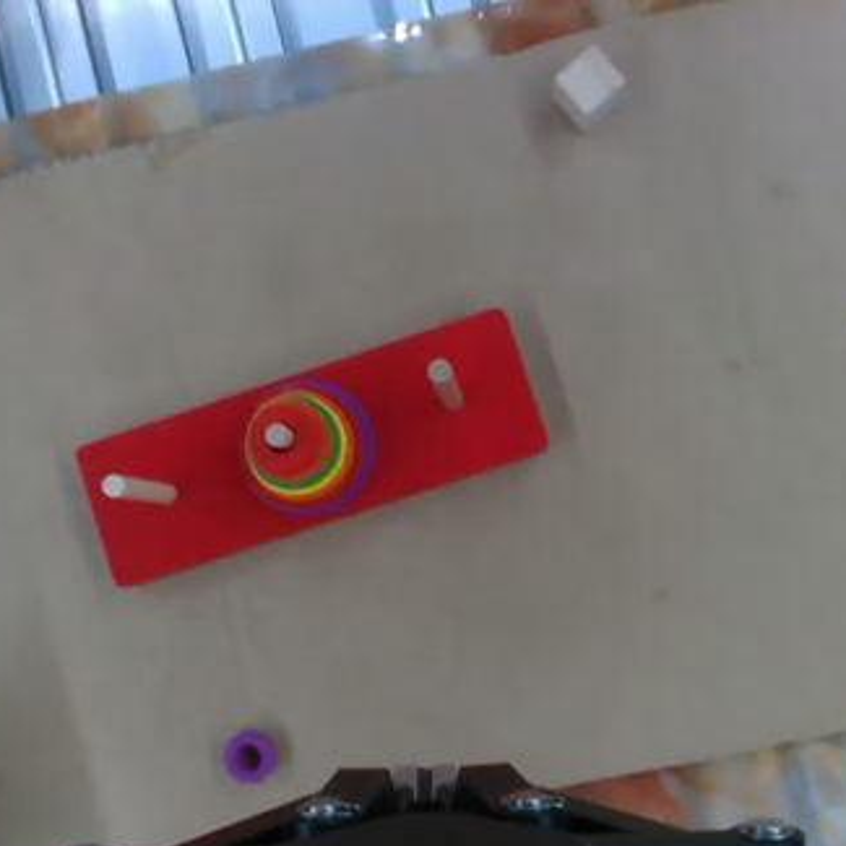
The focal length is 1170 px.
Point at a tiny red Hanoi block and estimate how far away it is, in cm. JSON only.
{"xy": [287, 433], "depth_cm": 40.4}
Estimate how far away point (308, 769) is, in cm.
47.0
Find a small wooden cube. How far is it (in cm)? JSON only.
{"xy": [589, 95], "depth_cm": 45.6}
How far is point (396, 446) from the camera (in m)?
0.462
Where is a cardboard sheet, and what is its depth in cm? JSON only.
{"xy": [790, 469], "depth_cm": 46.2}
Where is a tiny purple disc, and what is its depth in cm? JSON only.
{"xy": [251, 756], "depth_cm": 47.3}
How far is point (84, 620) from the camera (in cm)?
47.9
